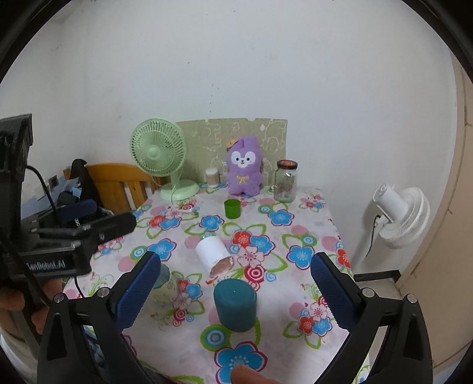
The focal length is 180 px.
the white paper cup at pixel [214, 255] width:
0.064 metres
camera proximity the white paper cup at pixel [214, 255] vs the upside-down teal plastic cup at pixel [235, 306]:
The upside-down teal plastic cup
